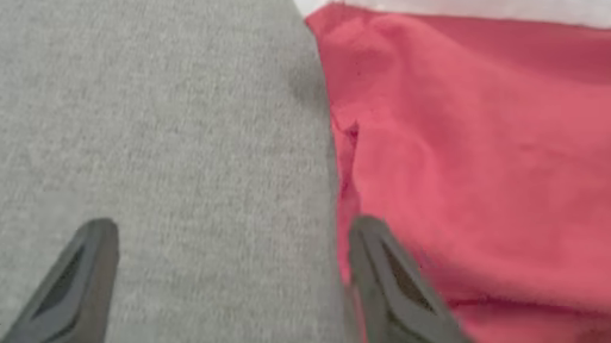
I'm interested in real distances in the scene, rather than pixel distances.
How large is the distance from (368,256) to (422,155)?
81 millimetres

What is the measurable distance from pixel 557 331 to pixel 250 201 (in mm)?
81

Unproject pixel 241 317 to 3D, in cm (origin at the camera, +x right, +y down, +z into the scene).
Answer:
(-1.5, 3.5, 13.7)

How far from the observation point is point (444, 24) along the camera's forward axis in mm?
208

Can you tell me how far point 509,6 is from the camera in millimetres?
210

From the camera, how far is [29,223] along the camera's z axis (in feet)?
0.464

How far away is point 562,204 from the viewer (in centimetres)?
16.2

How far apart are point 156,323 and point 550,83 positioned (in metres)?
0.149

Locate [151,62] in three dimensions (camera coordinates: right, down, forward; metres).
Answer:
(-0.054, -0.038, 0.201)

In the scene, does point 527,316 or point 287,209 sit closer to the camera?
point 527,316

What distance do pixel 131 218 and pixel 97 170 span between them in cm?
2.0

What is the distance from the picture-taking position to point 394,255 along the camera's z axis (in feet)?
0.320

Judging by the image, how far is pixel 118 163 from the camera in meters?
0.162

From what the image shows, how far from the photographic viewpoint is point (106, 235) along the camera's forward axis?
0.095 metres

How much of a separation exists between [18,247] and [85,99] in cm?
6.0

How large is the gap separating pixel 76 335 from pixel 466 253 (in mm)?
97

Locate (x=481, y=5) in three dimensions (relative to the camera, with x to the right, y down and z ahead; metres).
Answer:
(0.059, -0.057, 0.209)

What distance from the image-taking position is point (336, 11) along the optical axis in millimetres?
194

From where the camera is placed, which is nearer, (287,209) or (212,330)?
(212,330)

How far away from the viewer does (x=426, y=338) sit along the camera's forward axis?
81mm
